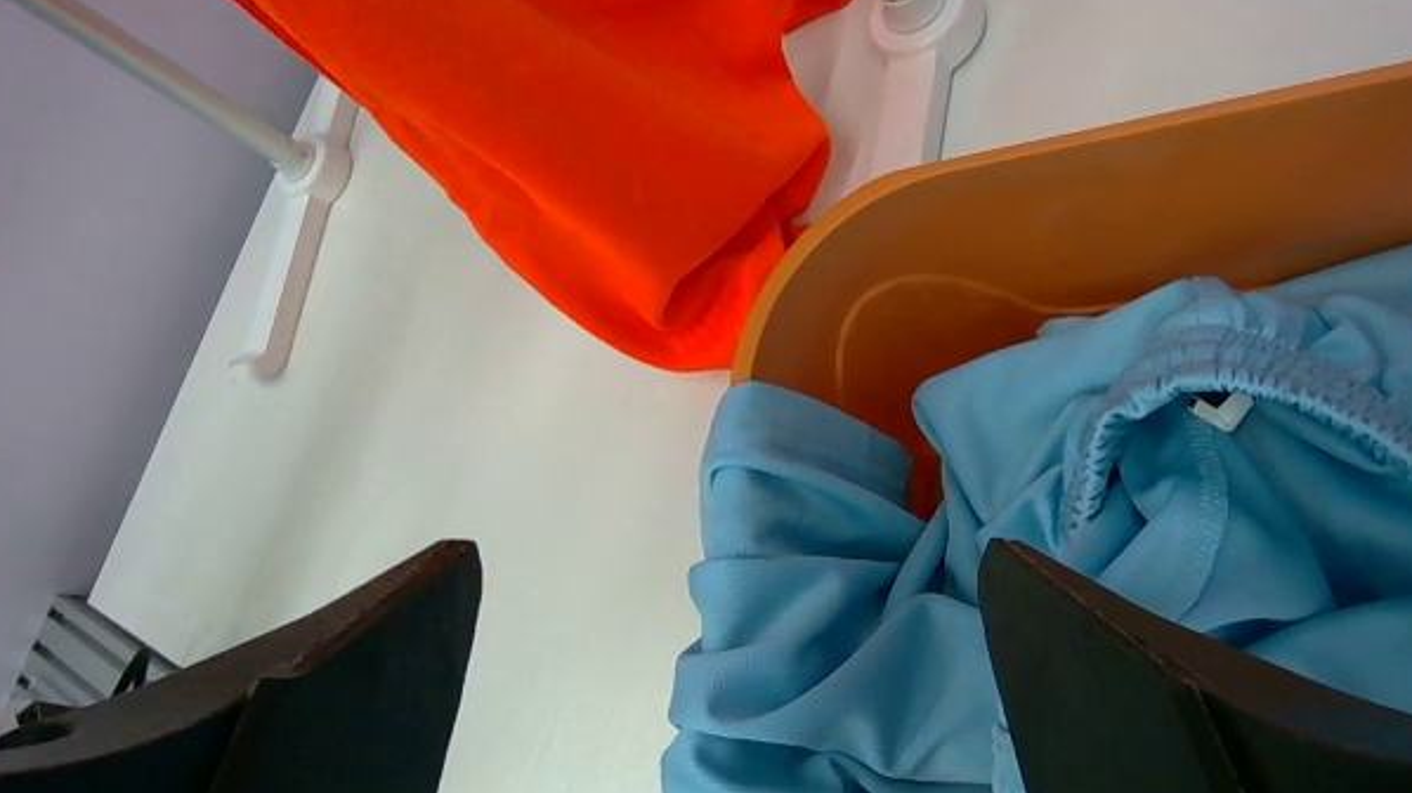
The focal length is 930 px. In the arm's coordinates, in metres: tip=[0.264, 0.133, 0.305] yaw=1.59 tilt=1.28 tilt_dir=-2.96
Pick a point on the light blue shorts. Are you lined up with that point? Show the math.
Light blue shorts: at (1247, 544)
Going straight down, the gripper lands at: (1058, 702)
Error right in the picture ≈ 0.079 m
Error up in the picture ≈ 0.025 m
Picture right, in the arm's axes = (cos(yaw), sin(yaw)) = (cos(1.59), sin(1.59)) = (-0.019, 1.000)
Picture up, in the arm's axes = (-sin(yaw), cos(yaw)) = (-1.000, -0.019)
Move = error right * picture right + error up * picture up = 0.079 * (-0.019, 1.000) + 0.025 * (-1.000, -0.019) = (-0.027, 0.079) m
Target = tip + move = (0.264, 0.133) + (-0.027, 0.079) = (0.237, 0.212) m
Distance to move = sqrt((-0.027)^2 + 0.079^2) = 0.083 m
Lined up (within 0.02 m)? 0.083 >= 0.02, so no
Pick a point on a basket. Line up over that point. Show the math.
Basket: at (1106, 189)
Going straight down, the gripper lands at: (1058, 702)
Error right in the picture ≈ 0.060 m
Error up in the picture ≈ 0.145 m
Picture right, in the arm's axes = (cos(yaw), sin(yaw)) = (cos(1.59), sin(1.59)) = (-0.019, 1.000)
Picture up, in the arm's axes = (-sin(yaw), cos(yaw)) = (-1.000, -0.019)
Move = error right * picture right + error up * picture up = 0.060 * (-0.019, 1.000) + 0.145 * (-1.000, -0.019) = (-0.146, 0.057) m
Target = tip + move = (0.264, 0.133) + (-0.146, 0.057) = (0.118, 0.190) m
Distance to move = sqrt((-0.146)^2 + 0.057^2) = 0.157 m
Lined up before moving (within 0.02 m)? 0.157 >= 0.02, so no
